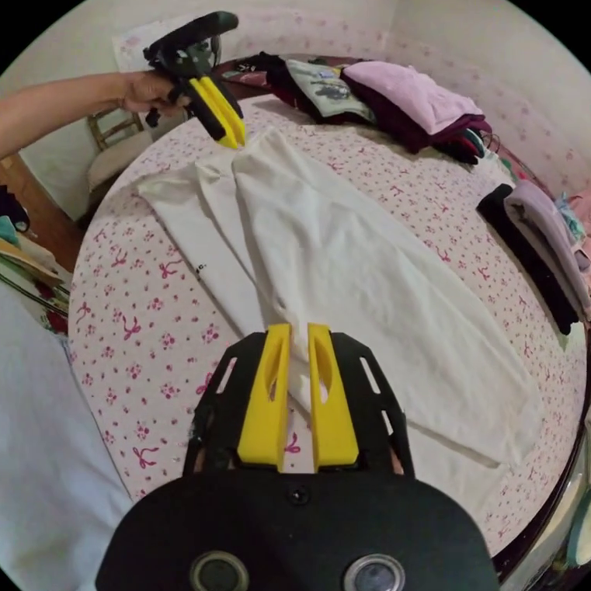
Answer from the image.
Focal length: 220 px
Estimate the distance between the camera and the spot at [335, 242].
Looks like 11.9 in.
Give the depth of the spot at [140, 394] relative to the camera.
8.0 in from the camera.
Length of the straight line joining the spot at [172, 158] and the spot at [353, 137]?
17.7 in
Depth reading at the spot at [165, 453]?
6.9 in or so.
Looking at this photo, what's the depth of the spot at [415, 160]?
About 18.7 in from the camera.
Which of the two, the spot at [353, 137] or the spot at [172, 158], is further from the camera?
Farther: the spot at [353, 137]
how far between the spot at [165, 453] and the spot at [335, 242]
Approximately 13.6 in.
Calculate the distance from the spot at [140, 394] to the spot at [415, 160].
About 29.4 in.
